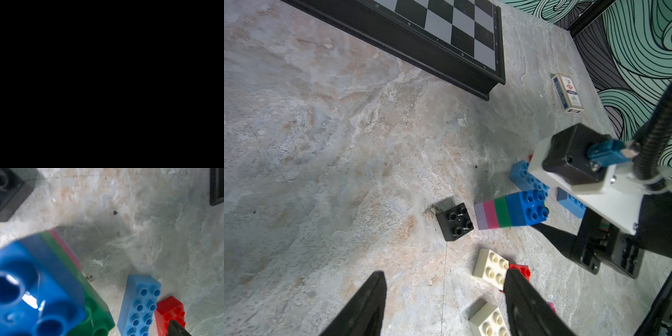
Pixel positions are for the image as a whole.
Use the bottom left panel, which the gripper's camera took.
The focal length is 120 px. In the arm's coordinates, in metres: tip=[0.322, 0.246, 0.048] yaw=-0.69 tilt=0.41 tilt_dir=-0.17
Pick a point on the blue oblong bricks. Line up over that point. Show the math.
Blue oblong bricks: at (140, 308)
Spot straight below the gripper: (103, 297)
Error right in the image ≈ 0.033 m
Error up in the image ≈ -0.007 m
Image right, in the arm's axes = (cos(yaw), sin(yaw)) = (cos(-0.69), sin(-0.69)) = (0.771, -0.637)
Image up, in the arm's axes = (-sin(yaw), cos(yaw)) = (0.637, 0.771)
Move = error right × image right + error up × image up = 0.033 × (0.771, -0.637) + (-0.007) × (0.637, 0.771) = (0.021, -0.026) m
Target = tip + move = (0.322, 0.246) + (0.021, -0.026) = (0.343, 0.220) m
Length of the move = √(0.021² + (-0.026)²) = 0.033 m
Lined up before the move (within 0.02 m)? 0.033 ≥ 0.02, so no
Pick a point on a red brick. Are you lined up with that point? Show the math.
Red brick: at (169, 314)
Spot straight below the gripper: (103, 297)
Error right in the image ≈ 0.075 m
Error up in the image ≈ -0.026 m
Image right, in the arm's axes = (cos(yaw), sin(yaw)) = (cos(-0.69), sin(-0.69)) = (0.771, -0.637)
Image up, in the arm's axes = (-sin(yaw), cos(yaw)) = (0.637, 0.771)
Move = error right × image right + error up × image up = 0.075 × (0.771, -0.637) + (-0.026) × (0.637, 0.771) = (0.041, -0.068) m
Target = tip + move = (0.322, 0.246) + (0.041, -0.068) = (0.363, 0.178) m
Length of the move = √(0.041² + (-0.068)²) = 0.079 m
Lined up (within 0.02 m)? 0.079 ≥ 0.02, so no
